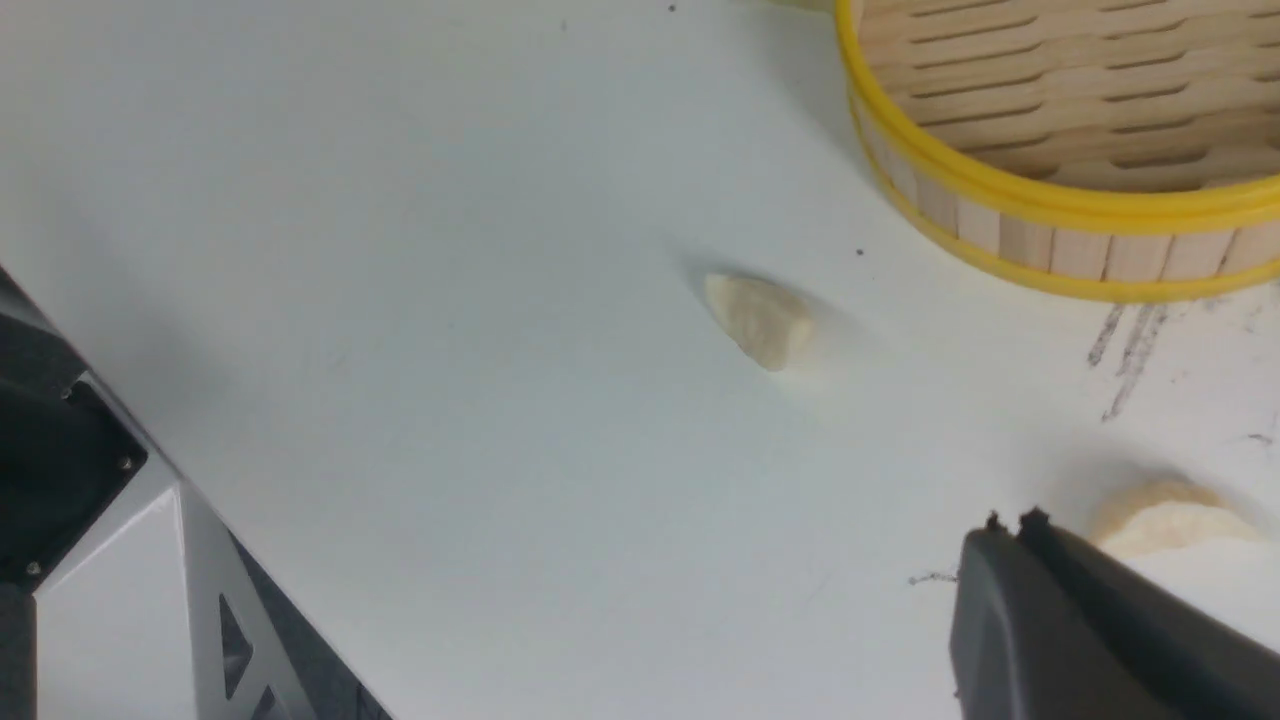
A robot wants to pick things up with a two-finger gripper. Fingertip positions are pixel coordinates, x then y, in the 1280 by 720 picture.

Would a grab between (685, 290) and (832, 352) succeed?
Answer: Yes

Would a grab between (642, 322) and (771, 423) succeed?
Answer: No

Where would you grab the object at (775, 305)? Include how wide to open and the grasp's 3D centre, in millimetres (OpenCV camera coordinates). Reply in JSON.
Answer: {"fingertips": [[699, 264], [826, 368]], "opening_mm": 81, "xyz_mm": [44, -27, 393]}

